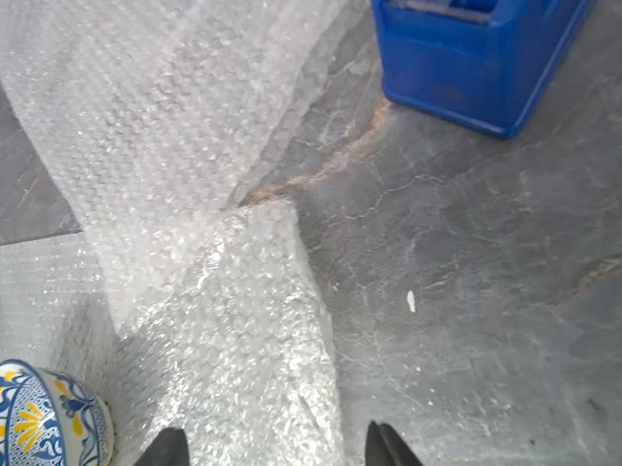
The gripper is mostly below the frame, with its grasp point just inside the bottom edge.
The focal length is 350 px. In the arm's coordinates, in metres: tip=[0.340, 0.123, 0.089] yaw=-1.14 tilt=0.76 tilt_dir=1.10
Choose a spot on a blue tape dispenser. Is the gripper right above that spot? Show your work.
Blue tape dispenser: pixel (483, 37)
Spot straight below the gripper: (369, 375)
Offset right in the image ≈ 0.052 m
Offset up in the image ≈ 0.107 m
Image right, in the arm's axes = (cos(yaw), sin(yaw)) = (cos(-1.14), sin(-1.14)) = (0.418, -0.909)
Image up, in the arm's axes = (-sin(yaw), cos(yaw)) = (0.909, 0.418)
Move = offset right × image right + offset up × image up = 0.052 × (0.418, -0.909) + 0.107 × (0.909, 0.418) = (0.119, -0.003) m
Target = tip + move = (0.340, 0.123) + (0.119, -0.003) = (0.459, 0.120) m
Length of the move = √(0.119² + (-0.003)²) = 0.119 m
Lined up (within 0.02 m)? 0.119 ≥ 0.02, so no
